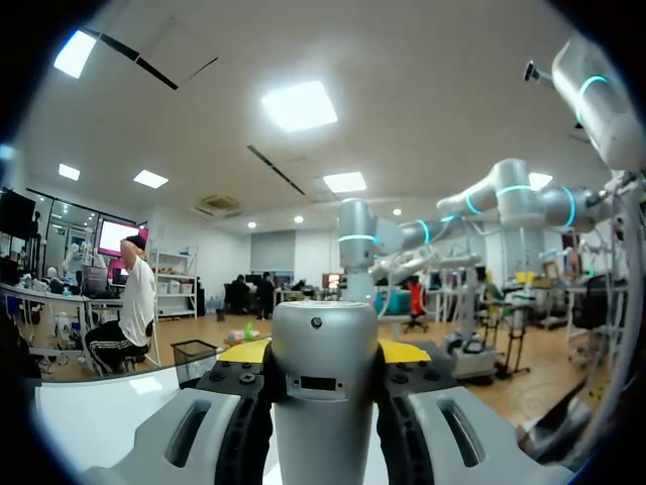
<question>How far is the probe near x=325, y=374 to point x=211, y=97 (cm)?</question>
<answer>232.9 centimetres</answer>
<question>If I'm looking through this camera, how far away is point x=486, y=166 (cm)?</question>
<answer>242.3 centimetres</answer>
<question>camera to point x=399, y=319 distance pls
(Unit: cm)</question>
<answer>144.7 centimetres</answer>
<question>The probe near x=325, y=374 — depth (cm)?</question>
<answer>7.2 centimetres</answer>
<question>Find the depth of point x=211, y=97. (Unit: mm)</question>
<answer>1437 millimetres</answer>
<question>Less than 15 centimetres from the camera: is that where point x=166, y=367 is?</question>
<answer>no</answer>
